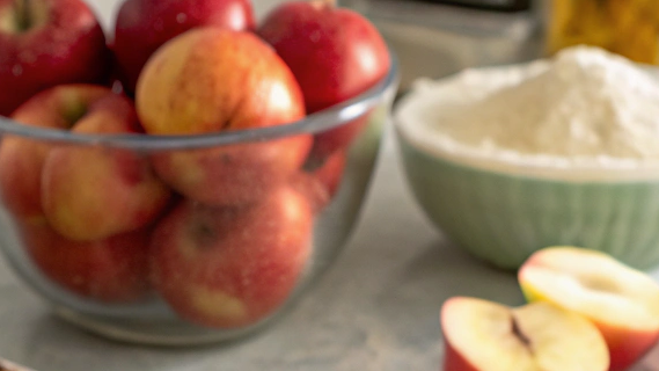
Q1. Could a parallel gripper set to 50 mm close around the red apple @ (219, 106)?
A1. No.

